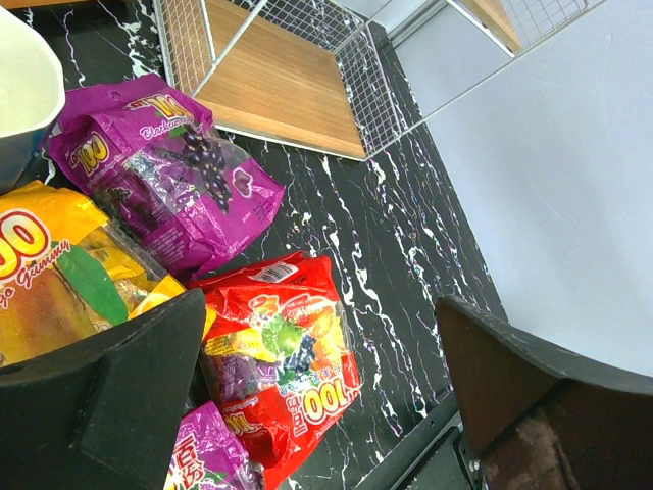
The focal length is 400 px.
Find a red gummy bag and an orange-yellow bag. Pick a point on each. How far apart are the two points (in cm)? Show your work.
Red gummy bag: at (278, 356), depth ~ 32.3 cm
Orange-yellow bag: at (76, 278), depth ~ 22.8 cm
Gap in the image plane ~ 12.7 cm
Depth gap = 32.3 - 22.8 = 9.5 cm
Total distance = sqrt(gap in the image plane**2 + depth gap**2) = sqrt(12.7**2 + 9.5**2) = 15.9 cm
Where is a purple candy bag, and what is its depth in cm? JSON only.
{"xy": [209, 456], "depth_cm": 26.4}
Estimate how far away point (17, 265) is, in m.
0.219
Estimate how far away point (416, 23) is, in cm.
86.7
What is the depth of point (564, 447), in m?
0.071
